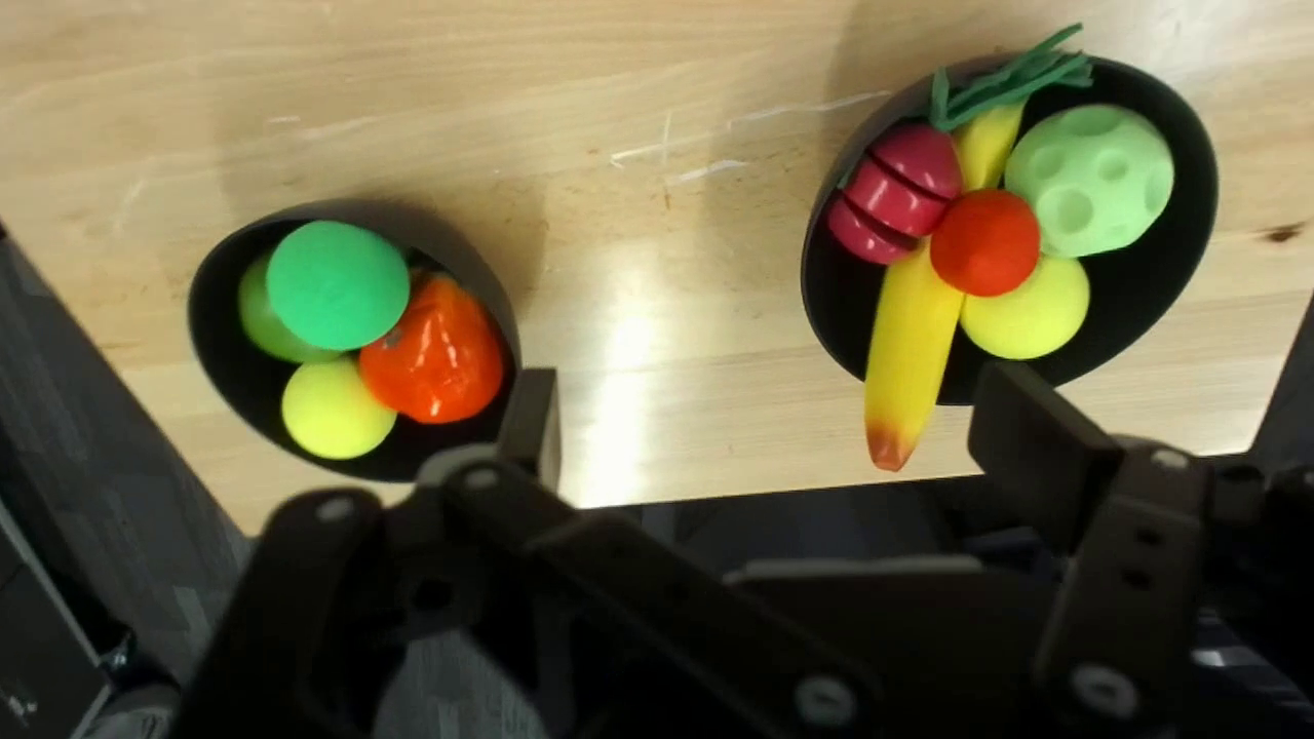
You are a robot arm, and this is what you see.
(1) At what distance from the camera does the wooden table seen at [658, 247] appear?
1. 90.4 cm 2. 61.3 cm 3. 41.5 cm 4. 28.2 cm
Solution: 3
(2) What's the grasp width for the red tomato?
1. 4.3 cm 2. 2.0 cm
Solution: 1
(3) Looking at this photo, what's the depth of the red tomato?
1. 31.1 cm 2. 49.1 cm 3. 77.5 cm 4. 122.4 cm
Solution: 1
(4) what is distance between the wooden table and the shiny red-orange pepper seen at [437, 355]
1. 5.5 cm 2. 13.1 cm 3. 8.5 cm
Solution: 2
